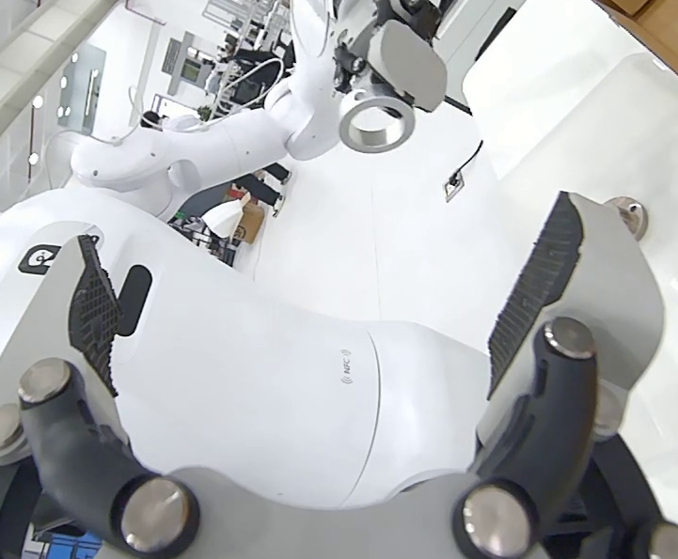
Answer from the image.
Prompt: Please tell me the depth of the point at (503, 365) as seen from the camera.
Response: around 90 mm

Prompt: Say the depth of the point at (311, 264).
Response: around 3642 mm

Prompt: how far between the point at (503, 365) and the point at (311, 264)
Response: around 3567 mm

Prompt: Find the real distance, not the image one, between the point at (319, 274) and the point at (341, 26).
Response: around 3153 mm

Prompt: What's the camera depth reading for the point at (400, 523)?
Response: around 60 mm

